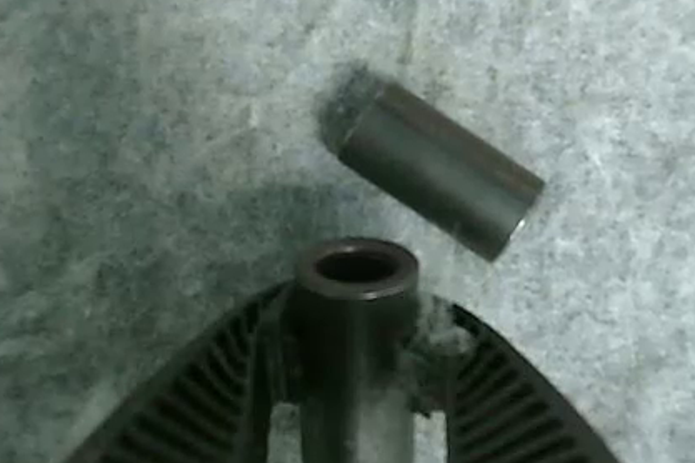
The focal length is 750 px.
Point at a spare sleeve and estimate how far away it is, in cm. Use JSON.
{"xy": [442, 170], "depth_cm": 12.5}
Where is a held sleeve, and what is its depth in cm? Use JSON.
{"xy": [352, 408], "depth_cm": 10.6}
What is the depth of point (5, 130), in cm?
13.5
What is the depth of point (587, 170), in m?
0.141
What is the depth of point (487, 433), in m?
0.092
